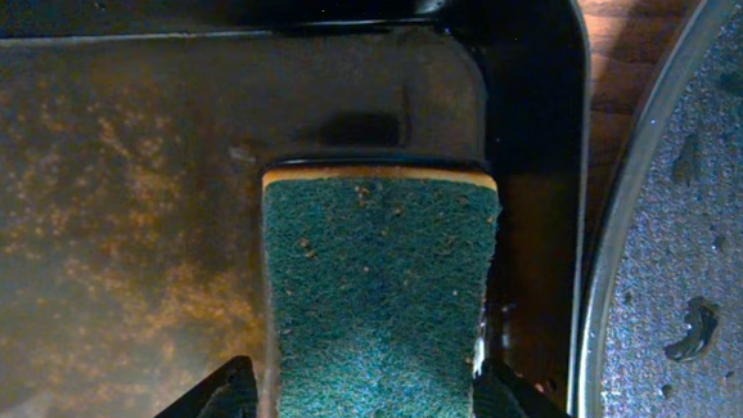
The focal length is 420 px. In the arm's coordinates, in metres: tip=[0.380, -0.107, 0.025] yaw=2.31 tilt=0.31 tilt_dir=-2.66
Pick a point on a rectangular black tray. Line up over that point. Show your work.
Rectangular black tray: pixel (104, 193)
Going straight down, the gripper lands at: (361, 380)
Gap right in the image ≈ -0.068 m
Gap up in the image ≈ 0.041 m
Image right, in the arm's axes = (cos(yaw), sin(yaw)) = (cos(2.31), sin(2.31)) = (-0.674, 0.739)
Image up, in the arm's axes = (-sin(yaw), cos(yaw)) = (-0.739, -0.674)
Move = gap right × image right + gap up × image up = -0.068 × (-0.674, 0.739) + 0.041 × (-0.739, -0.674) = (0.016, -0.078) m
New position = tip + move = (0.380, -0.107) + (0.016, -0.078) = (0.396, -0.185) m
Distance to move = √(0.016² + (-0.078)²) = 0.080 m
Lined up before the move (within 0.02 m)? 0.080 ≥ 0.02, so no
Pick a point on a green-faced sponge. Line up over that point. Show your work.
Green-faced sponge: pixel (375, 309)
Going straight down, the gripper lands at: (361, 380)
Gap right in the image ≈ 0.003 m
Gap up in the image ≈ 0.018 m
Image right, in the arm's axes = (cos(yaw), sin(yaw)) = (cos(2.31), sin(2.31)) = (-0.674, 0.739)
Image up, in the arm's axes = (-sin(yaw), cos(yaw)) = (-0.739, -0.674)
Move = gap right × image right + gap up × image up = 0.003 × (-0.674, 0.739) + 0.018 × (-0.739, -0.674) = (-0.015, -0.010) m
New position = tip + move = (0.380, -0.107) + (-0.015, -0.010) = (0.365, -0.117) m
Distance to move = √((-0.015)² + (-0.010)²) = 0.018 m
Lined up before the move (within 0.02 m)? 0.018 < 0.02, so yes
